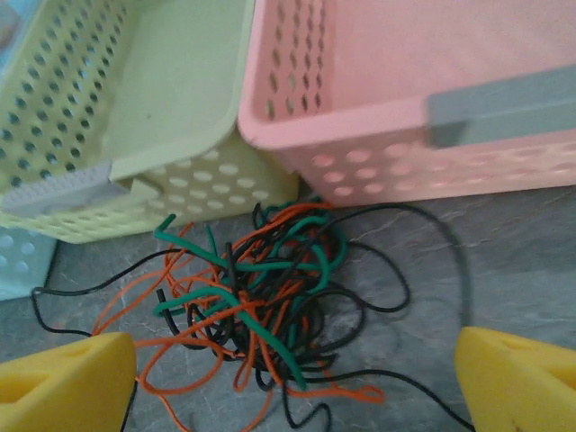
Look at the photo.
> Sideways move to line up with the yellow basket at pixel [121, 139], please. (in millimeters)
Left by 148mm
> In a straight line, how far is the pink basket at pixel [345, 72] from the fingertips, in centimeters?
19.0cm
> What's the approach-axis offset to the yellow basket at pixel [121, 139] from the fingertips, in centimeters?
23.1cm
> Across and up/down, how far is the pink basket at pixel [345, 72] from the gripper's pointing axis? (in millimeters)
Right by 35mm, then up by 55mm
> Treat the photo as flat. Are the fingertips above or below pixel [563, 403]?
Above
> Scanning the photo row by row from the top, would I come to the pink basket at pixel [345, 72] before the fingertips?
Yes
